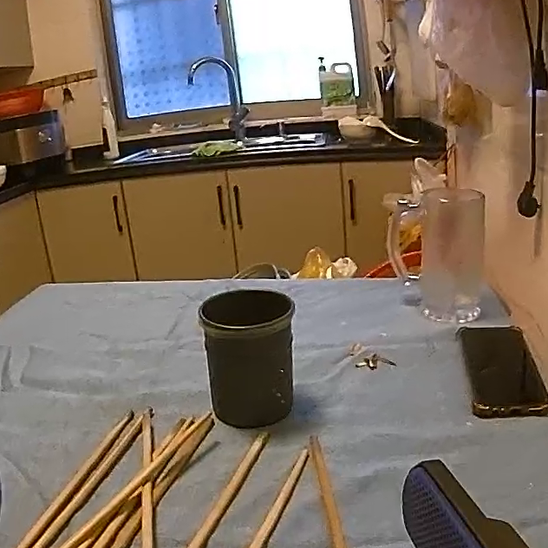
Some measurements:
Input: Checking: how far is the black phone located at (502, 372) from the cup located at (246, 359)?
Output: 25.9 cm
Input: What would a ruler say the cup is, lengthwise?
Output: 12.7 cm
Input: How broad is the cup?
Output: 7.2 cm
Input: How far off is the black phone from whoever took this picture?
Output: 45.7 cm
